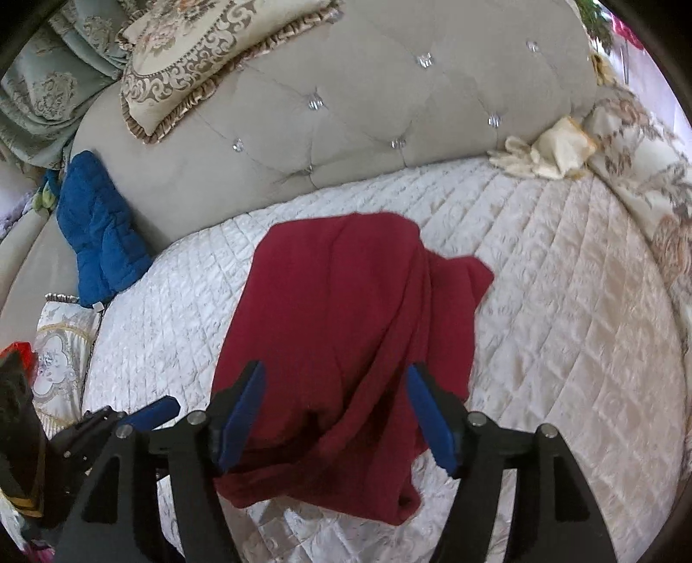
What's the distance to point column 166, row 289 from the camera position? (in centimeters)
46.6 cm
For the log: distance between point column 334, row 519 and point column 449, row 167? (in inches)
16.7 in
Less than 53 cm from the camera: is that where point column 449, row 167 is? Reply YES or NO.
YES
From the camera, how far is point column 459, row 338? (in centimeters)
15.5 cm
